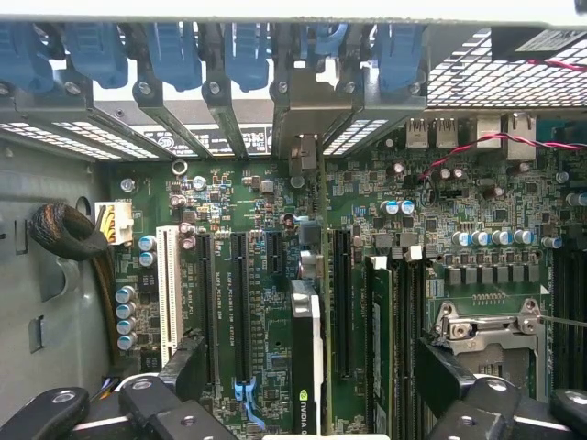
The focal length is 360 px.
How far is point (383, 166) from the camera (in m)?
0.221
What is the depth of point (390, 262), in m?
0.210
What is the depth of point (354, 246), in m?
0.221
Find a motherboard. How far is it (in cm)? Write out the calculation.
Location: (445, 256)
Opposite edges: (116, 299), (565, 276)
Apparent size = sqrt((565 - 116)**2 + (299 - 276)**2) = 450 px
Real size ~ 27.9 cm
Distance = focal length * real size / apparent size = 360 * 27.9 / 450 = 22.3 cm
